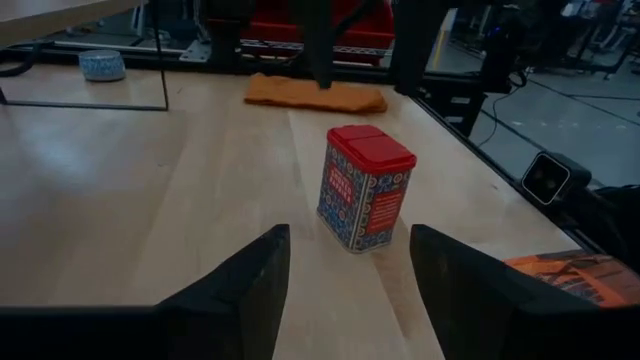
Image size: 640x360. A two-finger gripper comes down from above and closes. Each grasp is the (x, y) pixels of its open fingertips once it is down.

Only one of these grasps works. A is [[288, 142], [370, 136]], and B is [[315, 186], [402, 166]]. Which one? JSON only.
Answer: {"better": "B", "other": "misses"}

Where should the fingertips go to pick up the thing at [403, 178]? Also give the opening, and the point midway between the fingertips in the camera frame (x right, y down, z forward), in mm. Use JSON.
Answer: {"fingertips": [[313, 160], [417, 192]], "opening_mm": 87, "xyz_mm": [33, -5, 258]}

